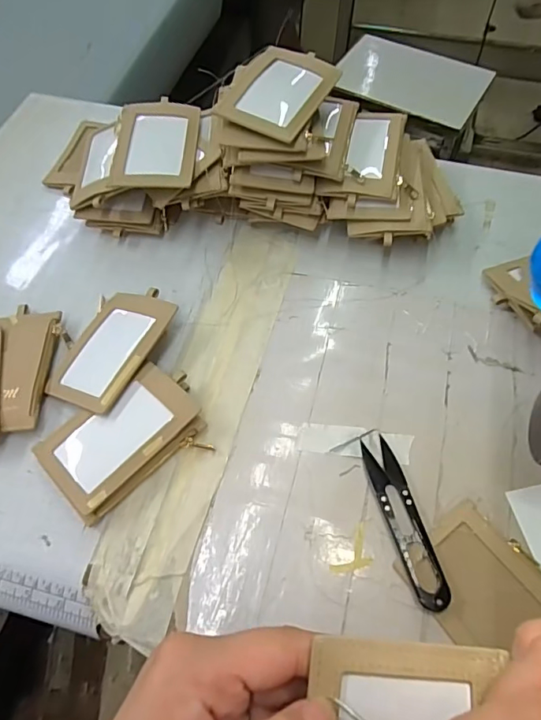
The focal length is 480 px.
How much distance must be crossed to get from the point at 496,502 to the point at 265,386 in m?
0.195

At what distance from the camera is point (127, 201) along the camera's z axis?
0.472 metres

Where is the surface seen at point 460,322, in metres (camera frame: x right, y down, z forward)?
(0.166, -0.033, 0.424)

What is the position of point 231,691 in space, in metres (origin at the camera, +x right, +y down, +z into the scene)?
(-0.013, 0.112, 0.164)

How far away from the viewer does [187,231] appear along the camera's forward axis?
19.21 inches

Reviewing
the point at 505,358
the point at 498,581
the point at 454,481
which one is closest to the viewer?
the point at 498,581

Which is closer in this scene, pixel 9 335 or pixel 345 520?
pixel 345 520

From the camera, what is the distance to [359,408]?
0.390 meters

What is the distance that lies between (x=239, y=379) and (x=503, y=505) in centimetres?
22.2

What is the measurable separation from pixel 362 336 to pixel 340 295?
46 mm

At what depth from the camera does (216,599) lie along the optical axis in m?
0.328

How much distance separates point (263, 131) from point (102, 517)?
0.326m

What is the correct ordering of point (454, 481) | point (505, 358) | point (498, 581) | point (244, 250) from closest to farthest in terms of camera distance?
point (498, 581)
point (454, 481)
point (505, 358)
point (244, 250)

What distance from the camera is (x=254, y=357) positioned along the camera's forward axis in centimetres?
41.6

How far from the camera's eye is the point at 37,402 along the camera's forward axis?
0.384m

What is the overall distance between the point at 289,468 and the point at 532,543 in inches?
7.00

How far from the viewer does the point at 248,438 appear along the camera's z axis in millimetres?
382

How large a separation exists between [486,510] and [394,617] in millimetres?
100

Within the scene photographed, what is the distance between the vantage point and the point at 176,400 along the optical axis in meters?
0.374

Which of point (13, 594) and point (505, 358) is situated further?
point (505, 358)

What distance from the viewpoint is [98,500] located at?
33.8 cm

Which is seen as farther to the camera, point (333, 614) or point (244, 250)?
point (244, 250)

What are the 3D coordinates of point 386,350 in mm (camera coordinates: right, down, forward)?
(99, -8, 413)
